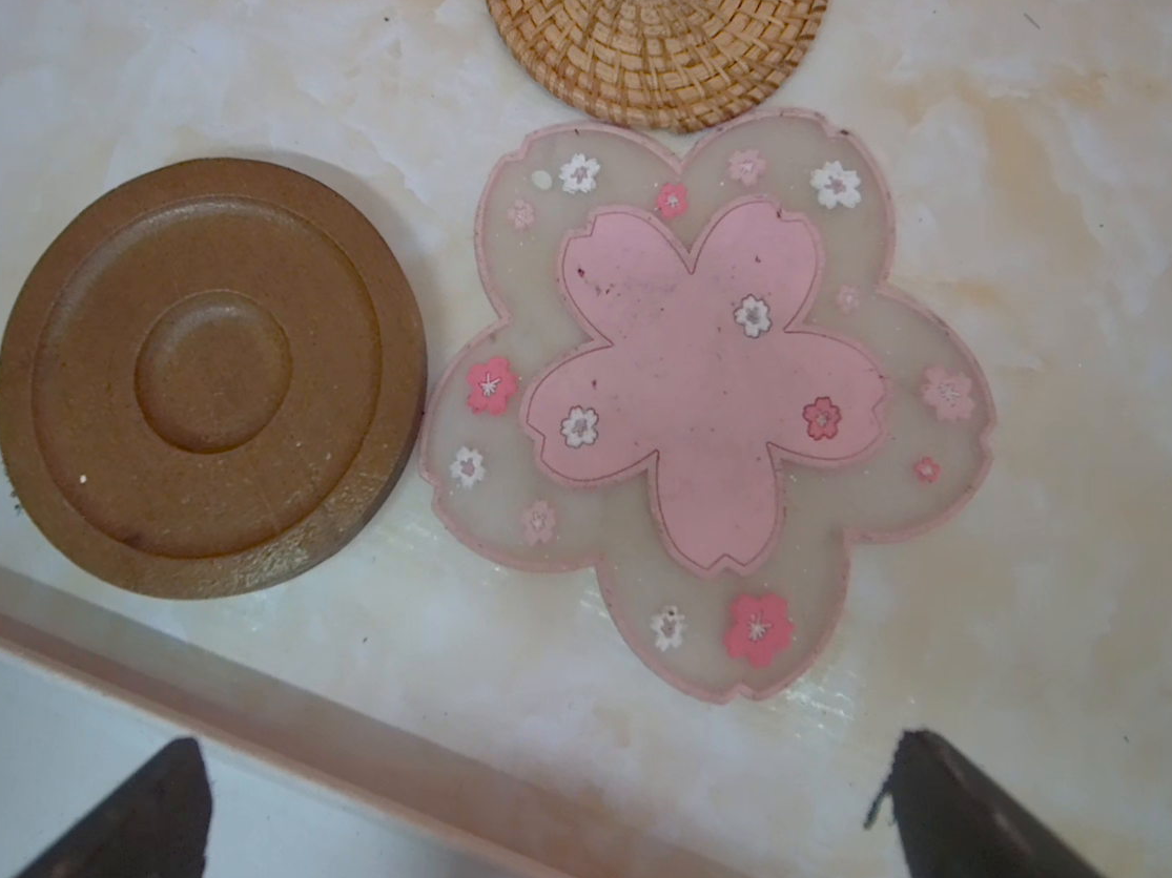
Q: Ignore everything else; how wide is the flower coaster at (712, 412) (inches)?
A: approx. 5.8 in
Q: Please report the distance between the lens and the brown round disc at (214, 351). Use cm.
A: approx. 19.1 cm
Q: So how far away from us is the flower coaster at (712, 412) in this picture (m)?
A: approx. 0.195 m
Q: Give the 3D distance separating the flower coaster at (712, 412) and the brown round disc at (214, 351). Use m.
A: approx. 0.137 m
